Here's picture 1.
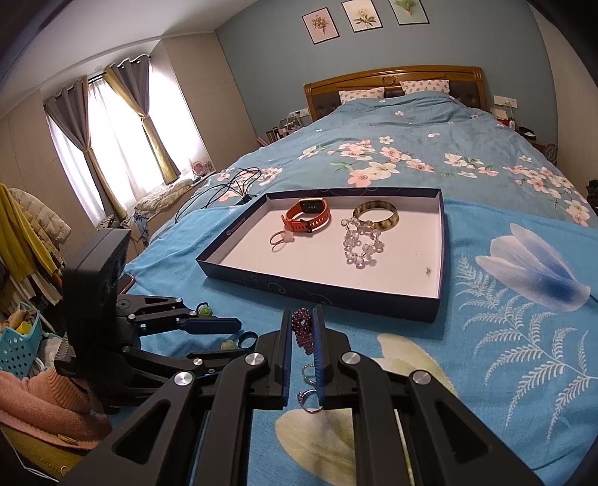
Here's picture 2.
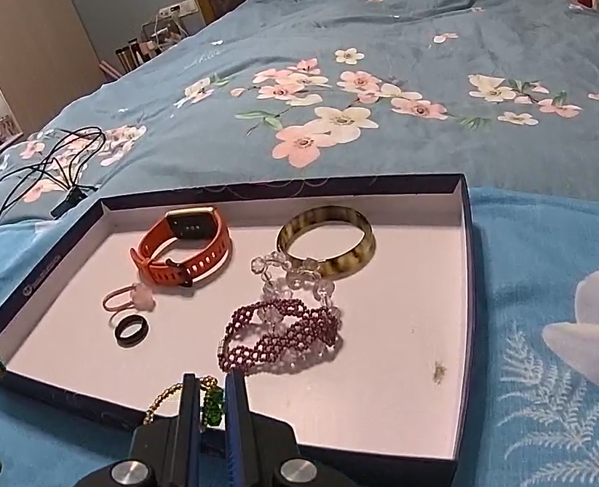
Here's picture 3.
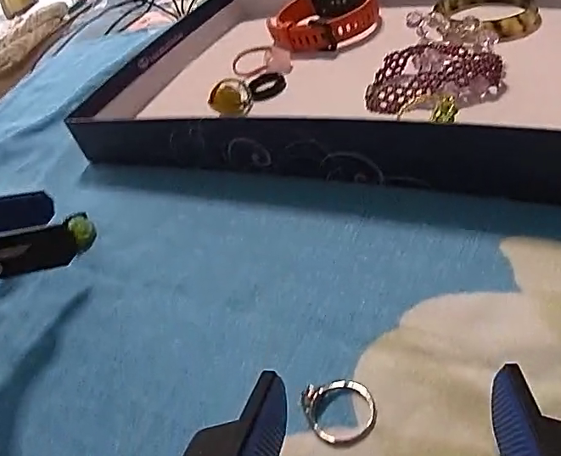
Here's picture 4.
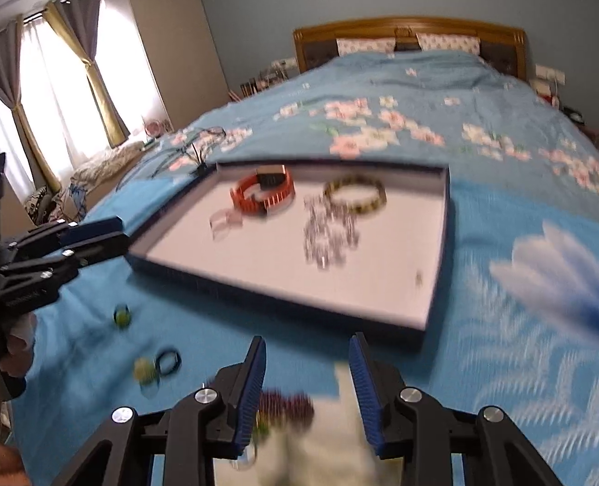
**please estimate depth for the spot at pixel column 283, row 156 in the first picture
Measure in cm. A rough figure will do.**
108

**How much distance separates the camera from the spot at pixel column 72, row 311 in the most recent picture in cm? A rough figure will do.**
25

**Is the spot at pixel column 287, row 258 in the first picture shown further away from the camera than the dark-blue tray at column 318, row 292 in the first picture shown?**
yes

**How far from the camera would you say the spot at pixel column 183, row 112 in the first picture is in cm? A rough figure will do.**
194

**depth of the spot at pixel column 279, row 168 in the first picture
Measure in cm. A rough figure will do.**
100

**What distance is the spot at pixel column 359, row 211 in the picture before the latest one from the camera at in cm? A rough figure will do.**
19

